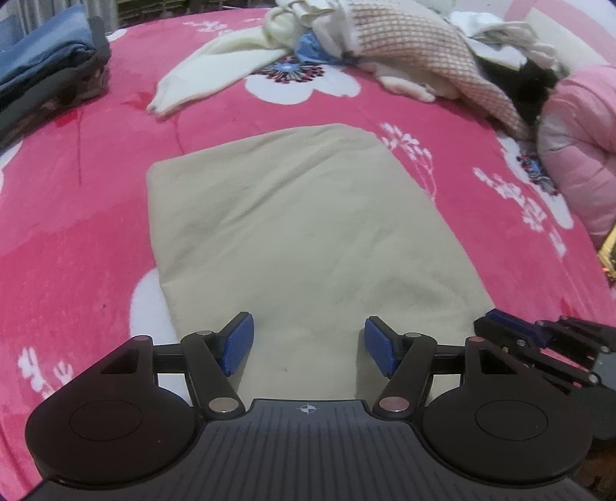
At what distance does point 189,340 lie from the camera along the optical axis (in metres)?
0.09

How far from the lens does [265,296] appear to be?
0.531 feet

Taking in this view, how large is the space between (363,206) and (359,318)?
82 millimetres

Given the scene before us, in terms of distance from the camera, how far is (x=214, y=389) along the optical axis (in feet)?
0.21

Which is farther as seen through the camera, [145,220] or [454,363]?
[145,220]

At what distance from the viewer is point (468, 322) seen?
0.18 meters

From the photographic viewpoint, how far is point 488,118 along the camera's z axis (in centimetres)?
45.1

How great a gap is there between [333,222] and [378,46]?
1.231 feet

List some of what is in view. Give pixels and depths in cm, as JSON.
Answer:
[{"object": "pink floral blanket", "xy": [462, 231], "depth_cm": 26.1}, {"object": "folded beige garment", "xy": [304, 231], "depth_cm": 18.4}]

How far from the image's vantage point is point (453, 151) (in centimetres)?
34.0

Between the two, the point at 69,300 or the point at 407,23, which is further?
the point at 407,23

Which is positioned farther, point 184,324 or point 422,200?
point 422,200

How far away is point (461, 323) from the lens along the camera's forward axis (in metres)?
0.18

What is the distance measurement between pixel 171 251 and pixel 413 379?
0.487ft

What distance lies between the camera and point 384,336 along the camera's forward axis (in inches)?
4.46

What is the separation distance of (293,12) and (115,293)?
20.09 inches

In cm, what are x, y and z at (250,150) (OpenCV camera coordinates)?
(-4.4, -7.6, 20.1)

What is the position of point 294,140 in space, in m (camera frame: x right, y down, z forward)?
(-0.012, -0.091, 0.217)
